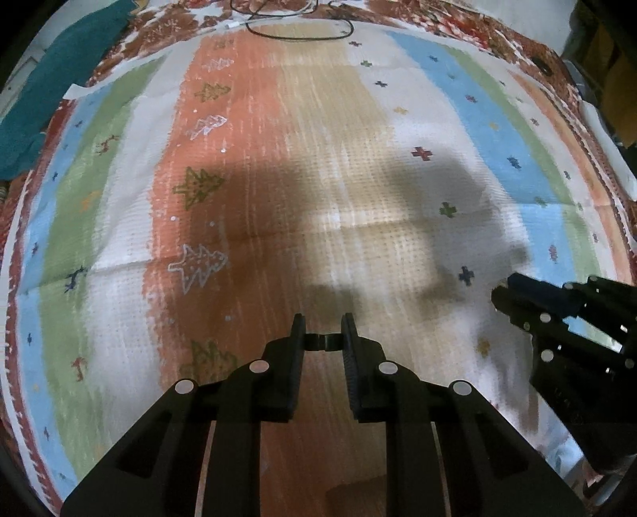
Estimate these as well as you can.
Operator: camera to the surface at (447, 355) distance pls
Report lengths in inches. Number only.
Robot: 6
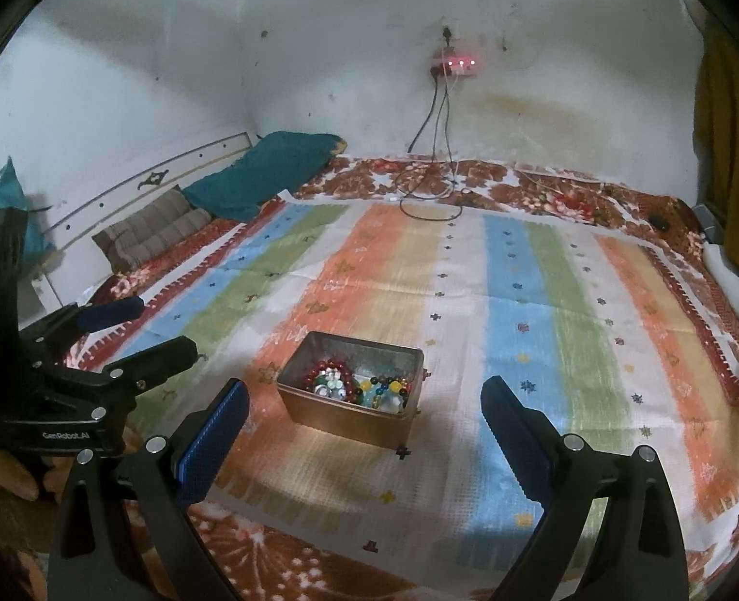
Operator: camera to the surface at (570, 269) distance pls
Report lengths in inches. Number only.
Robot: 21
